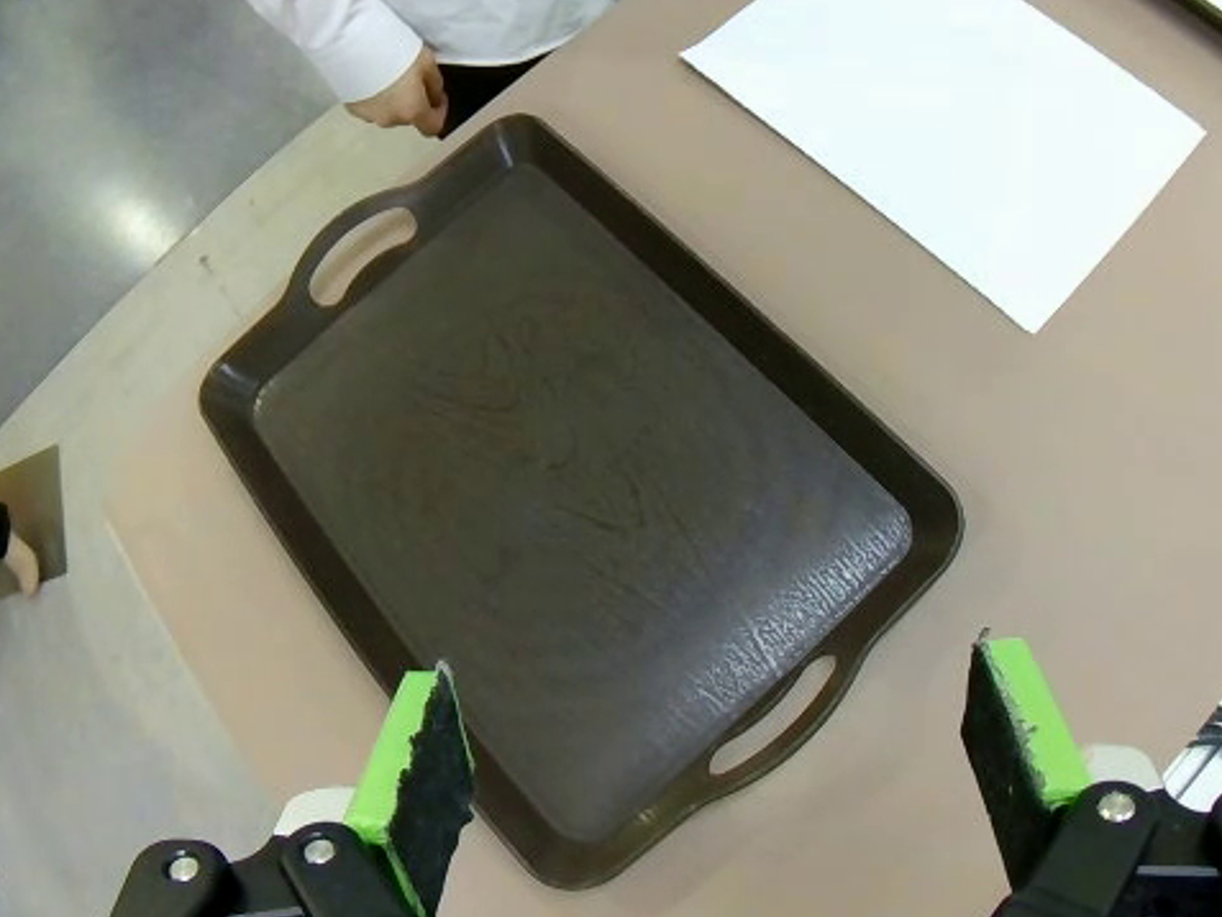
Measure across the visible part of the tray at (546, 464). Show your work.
Real size ≈ 29.2 cm
Opposite edges: (380, 683), (740, 297)
Size in pixels = √((740 − 380)² + (683 − 297)²) = 528 px
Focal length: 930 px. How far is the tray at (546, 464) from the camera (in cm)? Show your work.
Distance from the camera = focal length × real size / size in pixels = 930 × 29.2 / 528 = 51.4 cm
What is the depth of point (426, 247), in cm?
58.5
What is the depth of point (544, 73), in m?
0.63
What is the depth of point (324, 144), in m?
1.77
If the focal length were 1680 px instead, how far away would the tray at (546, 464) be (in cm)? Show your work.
Distance from the camera = focal length × real size / size in pixels = 1680 × 29.2 / 528 = 92.9 cm
